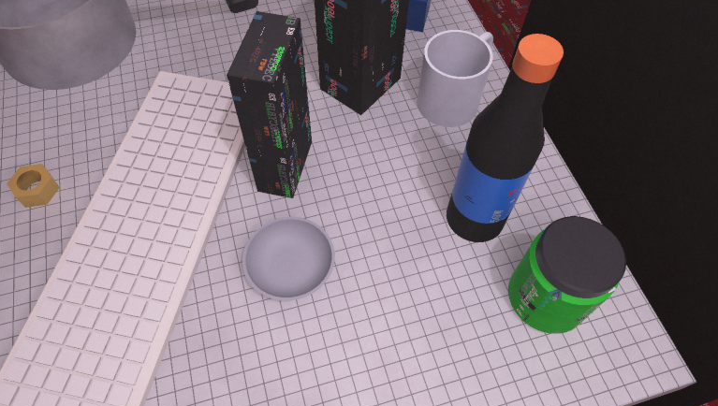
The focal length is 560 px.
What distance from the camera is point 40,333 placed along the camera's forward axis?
1.614 ft

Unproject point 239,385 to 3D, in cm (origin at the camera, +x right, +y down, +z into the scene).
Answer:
(-10.5, 16.0, 48.8)

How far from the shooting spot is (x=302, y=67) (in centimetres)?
51.8

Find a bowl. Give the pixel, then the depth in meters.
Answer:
(288,258), 0.547 meters

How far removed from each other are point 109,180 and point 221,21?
269 millimetres

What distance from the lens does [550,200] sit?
0.591m

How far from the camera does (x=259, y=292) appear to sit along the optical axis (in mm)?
511

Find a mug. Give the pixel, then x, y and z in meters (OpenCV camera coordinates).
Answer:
(452, 92), at (0.098, -0.117, 0.590)

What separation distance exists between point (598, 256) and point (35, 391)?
478 millimetres

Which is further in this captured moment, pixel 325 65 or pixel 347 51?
pixel 325 65

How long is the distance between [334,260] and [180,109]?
258 mm

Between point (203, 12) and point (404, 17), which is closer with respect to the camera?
point (404, 17)

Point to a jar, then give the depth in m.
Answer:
(566,274), 0.440 m

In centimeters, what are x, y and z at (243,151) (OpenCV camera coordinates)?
(-12.8, -5.8, 61.8)

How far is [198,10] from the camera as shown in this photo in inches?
28.90

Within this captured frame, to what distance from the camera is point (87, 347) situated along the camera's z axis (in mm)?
486

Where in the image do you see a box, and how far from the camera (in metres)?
[272, 101], 0.456 metres

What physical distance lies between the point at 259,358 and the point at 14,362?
0.210 metres

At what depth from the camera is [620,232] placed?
1043 millimetres

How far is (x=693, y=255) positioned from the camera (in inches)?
34.50
